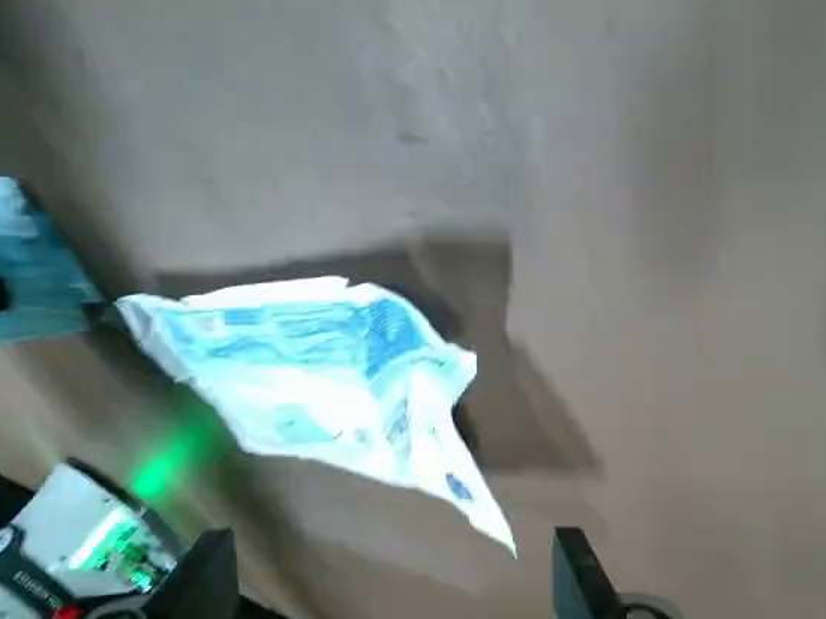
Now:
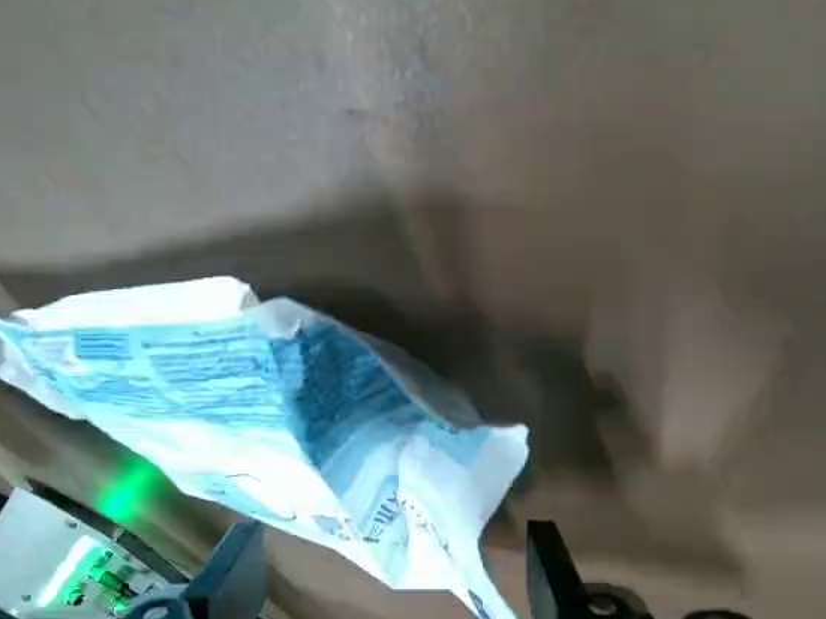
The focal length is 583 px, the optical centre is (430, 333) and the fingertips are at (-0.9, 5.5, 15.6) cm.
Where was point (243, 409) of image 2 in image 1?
[326, 354]
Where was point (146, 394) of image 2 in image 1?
[262, 349]
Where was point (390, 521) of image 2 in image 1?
[397, 430]
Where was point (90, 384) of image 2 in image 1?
[224, 343]
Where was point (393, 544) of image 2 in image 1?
[400, 450]
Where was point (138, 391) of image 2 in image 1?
[257, 347]
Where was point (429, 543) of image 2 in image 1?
[423, 440]
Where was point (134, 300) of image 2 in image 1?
[269, 289]
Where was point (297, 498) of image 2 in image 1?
[346, 416]
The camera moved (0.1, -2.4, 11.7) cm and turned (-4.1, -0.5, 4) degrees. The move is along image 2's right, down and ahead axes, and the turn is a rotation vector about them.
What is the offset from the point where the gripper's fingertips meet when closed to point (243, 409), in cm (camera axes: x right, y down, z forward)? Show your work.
In image 1: (326, 354)
Lens distortion: small
With the camera's turn undone = (326, 354) rotated by (4.1, 0.5, -4) degrees = (332, 319)
Shift in y = 319 - 409 = -90 px
Pixels from centre = 319 - 333 = -14 px
Depth = (focal length · move down - pixels from centre · move ahead) / shift = (583 · (-2.4) - (-14) · 11.7) / (-90) = (-1399.2 - (-163.8)) / (-90) = -1235.4 / (-90) = 13.7 cm
Right of the camera = (x - centre x) · depth / focal length = (243 - 430) · 13.7 / 583 = -4.4 cm
Down from the camera = (y - centre y) · depth / focal length = (409 - 333) · 13.7 / 583 = 1.8 cm
Offset = (right, down, depth) - fingertips = (-4.4, 1.8, 13.7) - (-0.9, 5.5, 15.6) = (-3.5, -3.7, -1.9) cm
Between the fingers? no
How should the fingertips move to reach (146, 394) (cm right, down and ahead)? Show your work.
In image 1: (262, 349)
Lens distortion: small
With the camera's turn undone = (262, 349) rotated by (4.1, 0.5, -4) degrees = (268, 319)
Shift in x = 268 - 146 = 122 px
Pixels from centre = 268 - 430 = -162 px
Depth = (focal length · move right - pixels from centre · move ahead) / shift = (583 · 0.1 - (-162) · 11.7) / 122 = (58.3 - (-1895.4)) / 122 = 1953.7 / 122 = 16.0 cm
Right of the camera = (x - centre x) · depth / focal length = (146 - 430) · 16.0 / 583 = -7.8 cm
Down from the camera = (y - centre y) · depth / focal length = (394 - 333) · 16.0 / 583 = 1.7 cm
Offset = (right, down, depth) - fingertips = (-7.8, 1.7, 16.0) - (-0.9, 5.5, 15.6) = (-6.9, -3.8, 0.4) cm
Between the fingers? no
